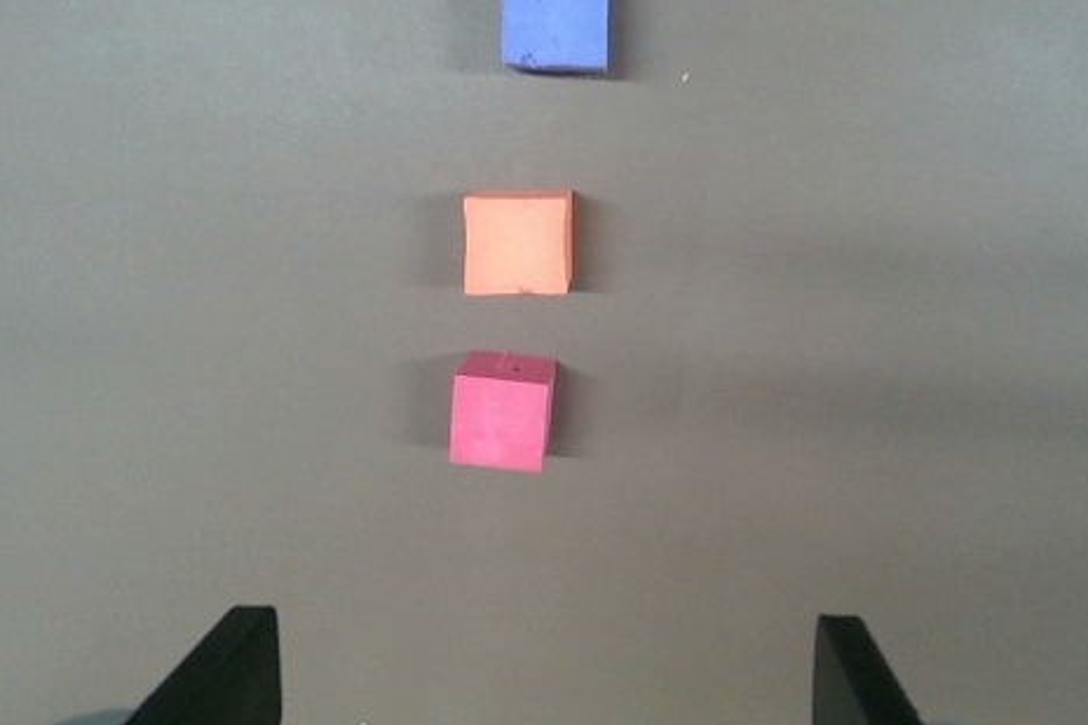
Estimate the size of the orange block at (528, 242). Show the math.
Real size ≈ 6.6 cm
Edges: (466, 244), (574, 241)
Apparent size = sqrt((574 - 466)^2 + (244 - 241)^2) = 108 px
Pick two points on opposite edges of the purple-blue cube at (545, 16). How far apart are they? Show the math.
Real size ≈ 6.4 cm
Edges: (500, 16), (610, 16)
Apparent size = 610 - 500 = 110 px
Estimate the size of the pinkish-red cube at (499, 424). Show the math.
Real size ≈ 7.7 cm
Edges: (494, 468), (508, 354)
Apparent size = sqrt((508 - 494)^2 + (468 - 354)^2) = 115 px
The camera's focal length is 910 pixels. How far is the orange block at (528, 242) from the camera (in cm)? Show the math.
Distance = focal length * real size / apparent size = 910 * 6.6 / 108 = 55.6 cm
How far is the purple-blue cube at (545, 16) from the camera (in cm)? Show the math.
Distance = focal length * real size / apparent size = 910 * 6.4 / 110 = 52.9 cm
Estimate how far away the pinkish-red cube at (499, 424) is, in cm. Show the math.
Distance = focal length * real size / apparent size = 910 * 7.7 / 115 = 60.9 cm
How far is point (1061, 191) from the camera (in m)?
0.597
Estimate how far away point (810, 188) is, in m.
0.600
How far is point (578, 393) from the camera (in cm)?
63.2
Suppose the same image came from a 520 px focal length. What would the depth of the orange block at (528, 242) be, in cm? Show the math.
Distance = focal length * real size / apparent size = 520 * 6.6 / 108 = 31.8 cm
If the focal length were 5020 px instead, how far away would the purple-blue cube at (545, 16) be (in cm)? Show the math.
Distance = focal length * real size / apparent size = 5020 * 6.4 / 110 = 292.1 cm
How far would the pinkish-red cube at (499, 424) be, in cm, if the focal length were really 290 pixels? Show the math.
Distance = focal length * real size / apparent size = 290 * 7.7 / 115 = 19.4 cm
